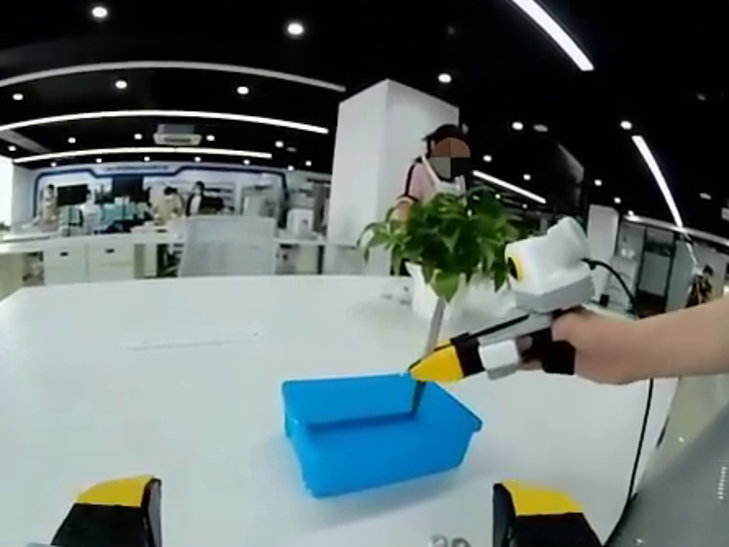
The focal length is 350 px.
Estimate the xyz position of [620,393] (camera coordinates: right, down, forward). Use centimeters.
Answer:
(49.9, 20.7, 50.1)

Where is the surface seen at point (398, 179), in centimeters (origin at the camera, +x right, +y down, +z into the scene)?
(33.9, -90.8, 323.9)

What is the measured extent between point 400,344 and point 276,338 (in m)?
0.24

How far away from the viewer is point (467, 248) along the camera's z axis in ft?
2.46

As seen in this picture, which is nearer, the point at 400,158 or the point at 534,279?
the point at 534,279

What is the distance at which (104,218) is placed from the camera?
4.10 m

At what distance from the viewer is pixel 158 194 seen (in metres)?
4.45

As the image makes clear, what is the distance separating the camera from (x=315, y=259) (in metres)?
3.95

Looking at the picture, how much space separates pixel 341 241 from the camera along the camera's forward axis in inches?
141.97

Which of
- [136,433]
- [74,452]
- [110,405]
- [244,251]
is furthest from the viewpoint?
[244,251]

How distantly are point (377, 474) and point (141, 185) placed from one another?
18.153ft

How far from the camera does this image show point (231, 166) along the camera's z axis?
4.75 metres

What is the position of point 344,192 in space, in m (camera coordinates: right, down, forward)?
(-0.198, -0.869, 3.627)

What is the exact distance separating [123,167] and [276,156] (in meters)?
2.44

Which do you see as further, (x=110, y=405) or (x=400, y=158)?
(x=400, y=158)

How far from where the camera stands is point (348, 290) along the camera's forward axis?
3.590 ft

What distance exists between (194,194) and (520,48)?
4.56m

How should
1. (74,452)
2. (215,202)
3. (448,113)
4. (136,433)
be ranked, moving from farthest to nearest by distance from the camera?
(215,202) > (448,113) > (136,433) > (74,452)

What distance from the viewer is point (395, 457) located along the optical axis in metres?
0.26

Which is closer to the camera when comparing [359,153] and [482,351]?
[482,351]

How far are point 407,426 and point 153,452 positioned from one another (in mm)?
275

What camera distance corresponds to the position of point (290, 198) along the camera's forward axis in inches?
192.50

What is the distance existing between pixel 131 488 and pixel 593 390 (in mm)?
677
